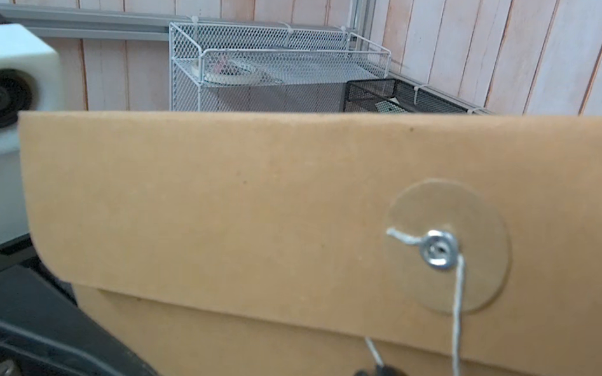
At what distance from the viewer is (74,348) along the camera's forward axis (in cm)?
14.1

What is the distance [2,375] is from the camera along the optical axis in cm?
16.0

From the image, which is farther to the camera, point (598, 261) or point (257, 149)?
point (257, 149)

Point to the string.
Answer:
[458,303]

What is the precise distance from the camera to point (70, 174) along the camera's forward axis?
0.408ft

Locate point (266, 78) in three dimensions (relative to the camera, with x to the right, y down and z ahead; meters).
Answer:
(-0.045, -0.144, 0.601)

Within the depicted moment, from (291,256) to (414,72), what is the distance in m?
0.719

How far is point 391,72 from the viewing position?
746 millimetres

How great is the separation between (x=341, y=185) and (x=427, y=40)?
0.707m

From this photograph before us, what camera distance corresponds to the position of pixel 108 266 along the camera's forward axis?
127mm

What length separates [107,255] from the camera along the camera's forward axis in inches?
4.94

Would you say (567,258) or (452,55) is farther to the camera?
(452,55)

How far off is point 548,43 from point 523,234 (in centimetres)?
59.7

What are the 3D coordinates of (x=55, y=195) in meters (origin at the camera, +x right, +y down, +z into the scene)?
(-0.064, 0.001, 0.129)

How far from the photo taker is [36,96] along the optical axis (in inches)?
5.74

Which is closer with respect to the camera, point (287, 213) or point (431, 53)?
point (287, 213)

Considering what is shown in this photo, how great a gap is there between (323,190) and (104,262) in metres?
0.070

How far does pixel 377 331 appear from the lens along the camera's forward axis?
0.300 feet
